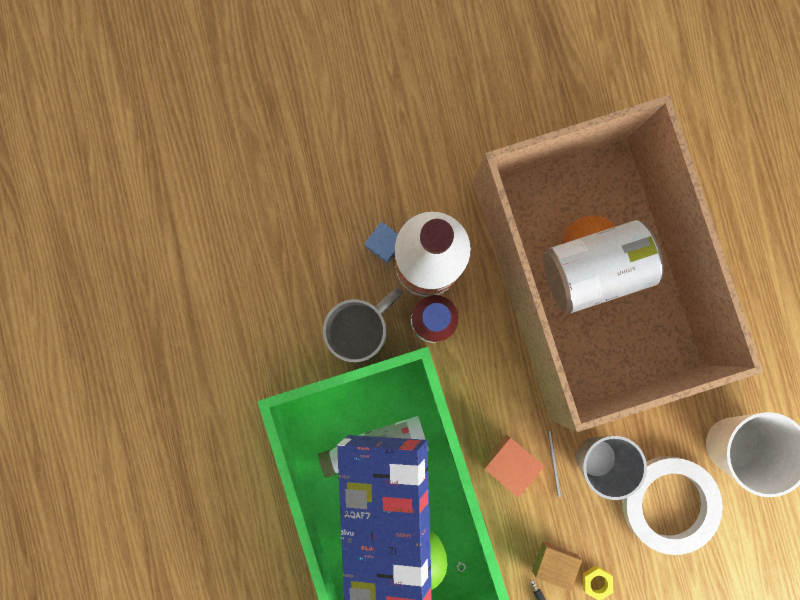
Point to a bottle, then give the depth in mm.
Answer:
(431, 253), 867 mm

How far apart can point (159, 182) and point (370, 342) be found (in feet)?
1.05

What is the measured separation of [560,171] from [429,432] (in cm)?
35.0

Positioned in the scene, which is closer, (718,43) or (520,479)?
(520,479)

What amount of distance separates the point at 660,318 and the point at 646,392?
0.417 feet

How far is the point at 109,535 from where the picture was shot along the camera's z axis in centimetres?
112.8

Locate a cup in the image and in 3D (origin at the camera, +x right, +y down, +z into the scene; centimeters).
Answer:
(758, 452), at (42.3, 18.0, 112.4)

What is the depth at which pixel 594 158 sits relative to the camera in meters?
1.15

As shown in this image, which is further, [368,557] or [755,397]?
[755,397]

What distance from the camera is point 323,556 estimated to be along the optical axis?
1112 millimetres

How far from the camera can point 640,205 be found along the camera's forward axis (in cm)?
114.6

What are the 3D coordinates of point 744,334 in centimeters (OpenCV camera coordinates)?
(35.1, 3.5, 97.1)

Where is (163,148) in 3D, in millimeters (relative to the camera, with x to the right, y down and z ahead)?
(-286, -183, 1152)

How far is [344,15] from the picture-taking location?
1.16 meters

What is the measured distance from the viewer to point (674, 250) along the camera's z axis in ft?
3.62

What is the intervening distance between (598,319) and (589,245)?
0.522 feet

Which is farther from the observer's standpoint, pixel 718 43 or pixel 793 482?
pixel 718 43

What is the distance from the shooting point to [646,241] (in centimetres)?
100.2

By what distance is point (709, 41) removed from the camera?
115.9 centimetres
